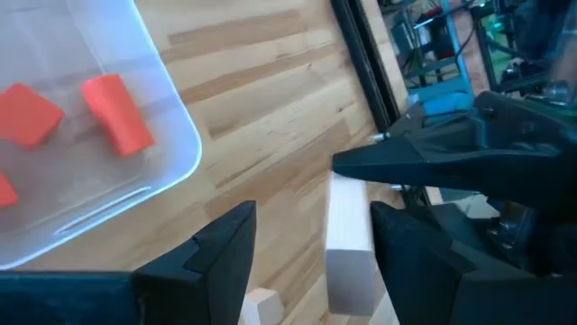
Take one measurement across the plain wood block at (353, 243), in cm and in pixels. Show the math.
Actual size ~ 1.5 cm
Edge pixels: (326, 245), (373, 243)
Size in pixels = sqrt((373 - 326)**2 + (245 - 243)**2) = 47 px
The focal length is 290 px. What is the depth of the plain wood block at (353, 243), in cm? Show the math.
Depth = focal length * actual size / size in pixels = 290 * 1.5 / 47 = 9.3 cm
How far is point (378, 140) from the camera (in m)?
0.547
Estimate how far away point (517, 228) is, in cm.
14.6
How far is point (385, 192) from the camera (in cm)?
54.4
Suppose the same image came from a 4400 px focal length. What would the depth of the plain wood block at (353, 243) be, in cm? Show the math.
Depth = focal length * actual size / size in pixels = 4400 * 1.5 / 47 = 140.4 cm
